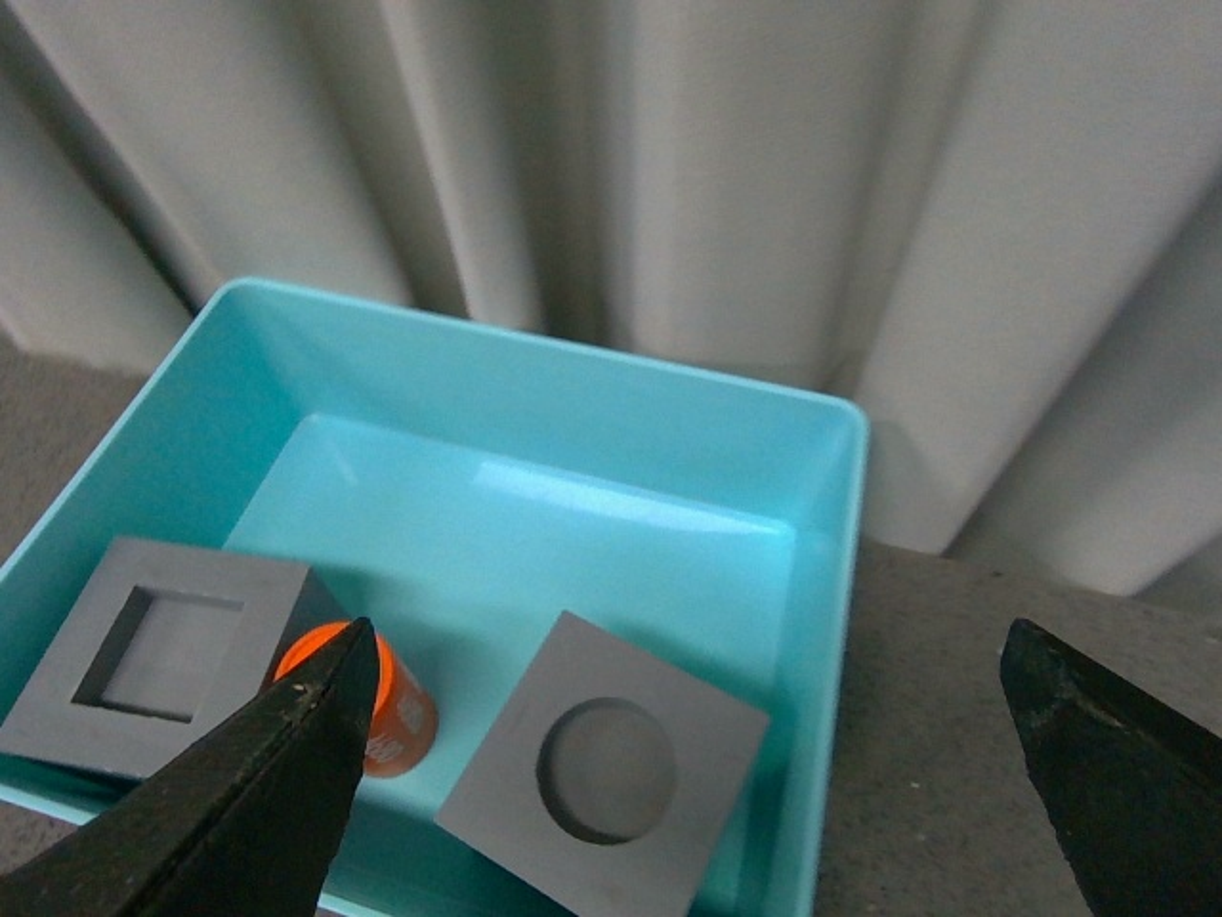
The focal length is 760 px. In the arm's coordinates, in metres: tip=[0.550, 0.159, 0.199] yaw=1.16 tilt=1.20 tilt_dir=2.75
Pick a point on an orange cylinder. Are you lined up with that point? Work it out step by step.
Orange cylinder: at (405, 711)
Spot straight below the gripper: (654, 899)
Error right in the image ≈ -0.100 m
Error up in the image ≈ 0.071 m
Image right, in the arm's axes = (cos(yaw), sin(yaw)) = (cos(1.16), sin(1.16)) = (0.399, 0.917)
Image up, in the arm's axes = (-sin(yaw), cos(yaw)) = (-0.917, 0.399)
Move = error right × image right + error up × image up = -0.100 × (0.399, 0.917) + 0.071 × (-0.917, 0.399) = (-0.105, -0.063) m
Goal = tip + move = (0.550, 0.159) + (-0.105, -0.063) = (0.445, 0.096) m
Length of the move = √((-0.105)² + (-0.063)²) = 0.122 m
Lined up (within 0.02 m)? 0.122 ≥ 0.02, so no
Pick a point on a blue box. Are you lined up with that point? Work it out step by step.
Blue box: at (478, 478)
Spot straight below the gripper: (654, 899)
Error right in the image ≈ -0.095 m
Error up in the image ≈ 0.220 m
Image right, in the arm's axes = (cos(yaw), sin(yaw)) = (cos(1.16), sin(1.16)) = (0.399, 0.917)
Image up, in the arm's axes = (-sin(yaw), cos(yaw)) = (-0.917, 0.399)
Move = error right × image right + error up × image up = -0.095 × (0.399, 0.917) + 0.220 × (-0.917, 0.399) = (-0.240, 0.001) m
Goal = tip + move = (0.550, 0.159) + (-0.240, 0.001) = (0.310, 0.160) m
Length of the move = √((-0.240)² + 0.001²) = 0.240 m
Lined up (within 0.02 m)? 0.240 ≥ 0.02, so no
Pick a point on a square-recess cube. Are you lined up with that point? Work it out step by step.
Square-recess cube: at (172, 639)
Spot straight below the gripper: (654, 899)
Error right in the image ≈ -0.197 m
Error up in the image ≈ 0.093 m
Image right, in the arm's axes = (cos(yaw), sin(yaw)) = (cos(1.16), sin(1.16)) = (0.399, 0.917)
Image up, in the arm's axes = (-sin(yaw), cos(yaw)) = (-0.917, 0.399)
Move = error right × image right + error up × image up = -0.197 × (0.399, 0.917) + 0.093 × (-0.917, 0.399) = (-0.164, -0.144) m
Goal = tip + move = (0.550, 0.159) + (-0.164, -0.144) = (0.386, 0.015) m
Length of the move = √((-0.164)² + (-0.144)²) = 0.218 m
Lined up (within 0.02 m)? 0.218 ≥ 0.02, so no
